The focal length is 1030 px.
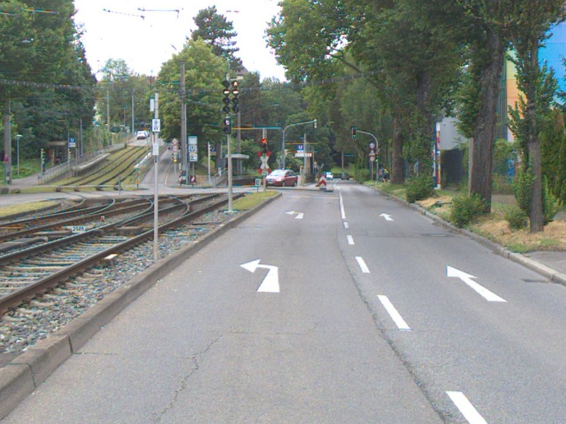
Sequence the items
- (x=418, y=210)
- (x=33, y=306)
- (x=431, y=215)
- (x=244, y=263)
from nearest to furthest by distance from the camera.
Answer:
(x=33, y=306) < (x=244, y=263) < (x=431, y=215) < (x=418, y=210)

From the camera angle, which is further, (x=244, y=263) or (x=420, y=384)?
(x=244, y=263)

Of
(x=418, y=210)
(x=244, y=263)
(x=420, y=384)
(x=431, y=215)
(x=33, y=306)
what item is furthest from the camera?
(x=418, y=210)

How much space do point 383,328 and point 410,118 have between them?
44.5 meters

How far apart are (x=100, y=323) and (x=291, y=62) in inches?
2286

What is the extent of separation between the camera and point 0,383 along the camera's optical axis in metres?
6.67

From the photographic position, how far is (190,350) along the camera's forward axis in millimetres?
9011

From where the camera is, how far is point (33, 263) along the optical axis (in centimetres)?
1838

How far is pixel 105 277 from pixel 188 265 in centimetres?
200

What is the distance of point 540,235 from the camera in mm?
21304

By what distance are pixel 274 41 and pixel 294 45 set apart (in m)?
1.36

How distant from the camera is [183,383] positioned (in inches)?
299

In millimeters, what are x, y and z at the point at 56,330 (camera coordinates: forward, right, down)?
(9496, -2067, 1036)

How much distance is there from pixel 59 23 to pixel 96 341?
231 feet

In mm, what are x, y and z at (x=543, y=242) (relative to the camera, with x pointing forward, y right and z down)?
(20491, 5148, 564)

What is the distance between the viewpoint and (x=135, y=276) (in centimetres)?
1471

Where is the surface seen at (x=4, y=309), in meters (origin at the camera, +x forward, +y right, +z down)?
(11.29, -3.02, 1.01)

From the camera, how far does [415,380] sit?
7.88 metres

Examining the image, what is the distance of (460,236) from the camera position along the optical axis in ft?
87.3

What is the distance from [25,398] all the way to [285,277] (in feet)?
30.5

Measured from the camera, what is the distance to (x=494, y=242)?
23.1 meters

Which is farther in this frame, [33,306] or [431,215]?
[431,215]
